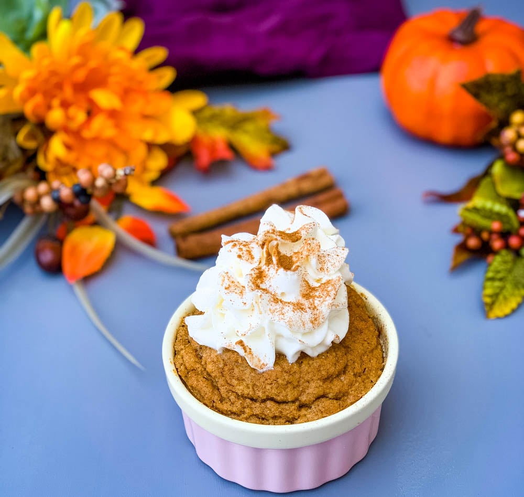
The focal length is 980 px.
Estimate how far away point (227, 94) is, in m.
0.655
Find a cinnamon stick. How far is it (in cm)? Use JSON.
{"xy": [251, 225], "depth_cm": 49.9}
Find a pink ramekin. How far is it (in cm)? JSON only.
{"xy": [283, 442], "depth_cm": 34.0}
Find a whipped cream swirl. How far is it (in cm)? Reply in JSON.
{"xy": [275, 290], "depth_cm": 35.5}
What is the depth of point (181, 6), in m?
0.669
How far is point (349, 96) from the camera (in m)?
0.644
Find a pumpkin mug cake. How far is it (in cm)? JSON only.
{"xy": [282, 356], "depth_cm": 35.8}
